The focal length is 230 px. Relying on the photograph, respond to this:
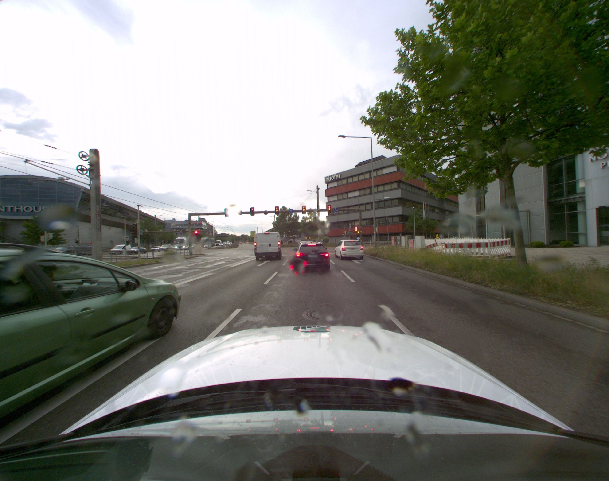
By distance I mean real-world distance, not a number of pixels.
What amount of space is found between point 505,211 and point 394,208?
3472cm

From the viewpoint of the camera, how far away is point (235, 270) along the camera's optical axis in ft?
39.0

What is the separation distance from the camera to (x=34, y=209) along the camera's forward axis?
168ft

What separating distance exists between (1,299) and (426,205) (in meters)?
57.1

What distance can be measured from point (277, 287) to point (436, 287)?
485 cm

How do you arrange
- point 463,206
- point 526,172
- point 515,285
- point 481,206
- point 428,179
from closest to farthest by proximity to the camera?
point 515,285, point 428,179, point 526,172, point 481,206, point 463,206

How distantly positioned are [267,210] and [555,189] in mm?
28641

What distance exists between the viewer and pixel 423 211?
51.2 metres

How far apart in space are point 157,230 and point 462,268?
3178 inches

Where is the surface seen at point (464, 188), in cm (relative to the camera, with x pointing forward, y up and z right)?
(895, 197, 612)

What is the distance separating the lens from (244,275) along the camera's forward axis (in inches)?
393

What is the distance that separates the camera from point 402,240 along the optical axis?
19.7 meters

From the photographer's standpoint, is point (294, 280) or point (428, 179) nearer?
point (294, 280)

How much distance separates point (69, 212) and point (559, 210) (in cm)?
8700

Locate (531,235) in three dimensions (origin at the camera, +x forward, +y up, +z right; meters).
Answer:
(19.34, 0.30, 18.88)

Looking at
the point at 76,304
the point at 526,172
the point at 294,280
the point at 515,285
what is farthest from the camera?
the point at 526,172

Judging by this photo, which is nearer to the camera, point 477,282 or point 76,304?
point 76,304

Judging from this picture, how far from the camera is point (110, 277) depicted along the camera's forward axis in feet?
9.24

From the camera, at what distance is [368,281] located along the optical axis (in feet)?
26.3

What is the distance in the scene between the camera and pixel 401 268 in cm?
1124

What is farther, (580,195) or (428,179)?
(580,195)

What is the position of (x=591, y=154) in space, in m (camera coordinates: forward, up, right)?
(7.03, 2.57, 8.73)

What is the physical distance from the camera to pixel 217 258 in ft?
69.3
